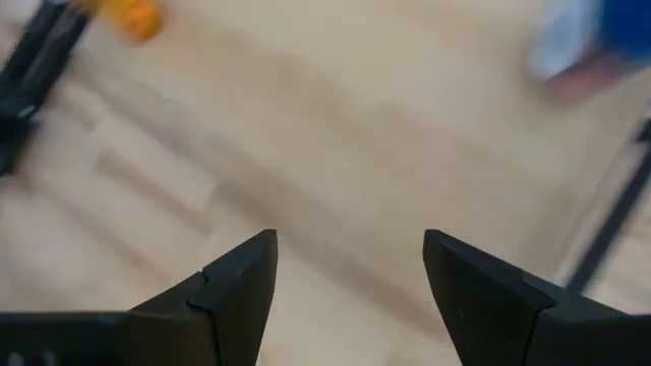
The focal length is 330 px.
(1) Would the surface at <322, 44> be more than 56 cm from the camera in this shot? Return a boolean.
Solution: False
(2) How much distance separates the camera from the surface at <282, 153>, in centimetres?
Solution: 23.7
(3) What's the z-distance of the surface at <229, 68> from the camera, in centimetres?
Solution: 25.5
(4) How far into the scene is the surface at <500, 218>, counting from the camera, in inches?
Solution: 8.0
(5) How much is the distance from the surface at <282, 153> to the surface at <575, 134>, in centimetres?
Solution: 18.9
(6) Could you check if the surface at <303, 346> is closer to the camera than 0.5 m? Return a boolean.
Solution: True
